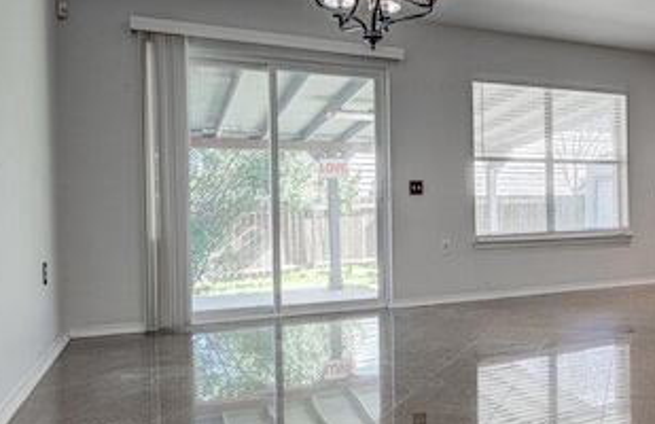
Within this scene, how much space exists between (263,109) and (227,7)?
0.90 metres

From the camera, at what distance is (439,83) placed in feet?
21.1

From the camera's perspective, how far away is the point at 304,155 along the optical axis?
5864 mm

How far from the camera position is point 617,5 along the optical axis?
229 inches

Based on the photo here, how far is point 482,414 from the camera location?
2723mm

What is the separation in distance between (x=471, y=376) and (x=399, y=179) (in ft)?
10.2

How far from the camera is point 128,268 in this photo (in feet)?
17.4

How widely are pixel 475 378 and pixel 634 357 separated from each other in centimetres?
114

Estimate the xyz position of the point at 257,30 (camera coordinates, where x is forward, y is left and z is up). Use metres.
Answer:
(5.68, 0.58, 1.57)

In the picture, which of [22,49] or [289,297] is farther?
[289,297]

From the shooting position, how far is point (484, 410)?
2.78 m

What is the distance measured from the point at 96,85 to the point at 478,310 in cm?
383

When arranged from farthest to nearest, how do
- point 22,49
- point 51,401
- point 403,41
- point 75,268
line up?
point 403,41, point 75,268, point 22,49, point 51,401

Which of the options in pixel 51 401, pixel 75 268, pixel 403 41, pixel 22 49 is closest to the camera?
pixel 51 401

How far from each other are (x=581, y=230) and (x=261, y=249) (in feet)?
12.7

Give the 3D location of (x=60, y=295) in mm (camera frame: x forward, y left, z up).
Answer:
(5045, 2052, -674)

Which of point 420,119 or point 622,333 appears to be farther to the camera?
point 420,119

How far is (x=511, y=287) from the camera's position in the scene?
6.66 meters

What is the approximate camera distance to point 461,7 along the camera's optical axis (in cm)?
598

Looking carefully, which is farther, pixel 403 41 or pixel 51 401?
pixel 403 41

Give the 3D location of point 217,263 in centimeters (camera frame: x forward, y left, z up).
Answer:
(557, 94, -48)

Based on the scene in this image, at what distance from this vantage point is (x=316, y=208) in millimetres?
5897

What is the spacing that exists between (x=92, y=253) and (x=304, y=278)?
5.94ft
